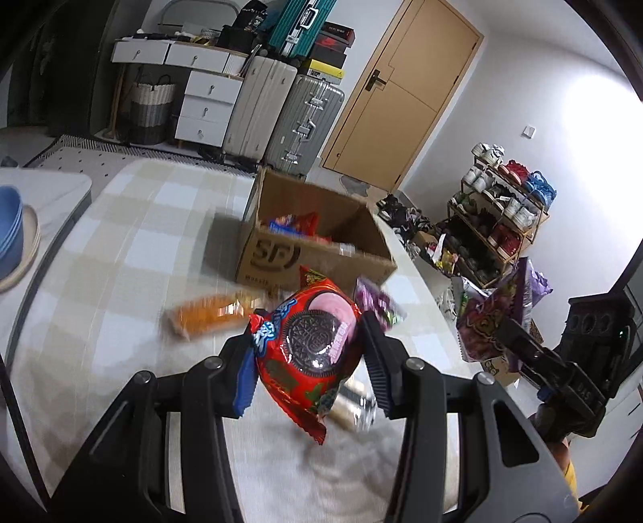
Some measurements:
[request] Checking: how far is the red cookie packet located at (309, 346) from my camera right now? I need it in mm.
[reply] About 100 millimetres.
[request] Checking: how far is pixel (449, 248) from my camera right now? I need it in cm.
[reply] About 198 centimetres.
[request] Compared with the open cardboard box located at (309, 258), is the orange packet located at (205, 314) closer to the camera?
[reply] Yep.
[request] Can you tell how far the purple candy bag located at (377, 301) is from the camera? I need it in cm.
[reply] About 35 centimetres.
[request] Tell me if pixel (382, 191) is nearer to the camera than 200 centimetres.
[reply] Nope.
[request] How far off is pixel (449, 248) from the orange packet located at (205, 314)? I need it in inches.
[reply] About 86 inches.
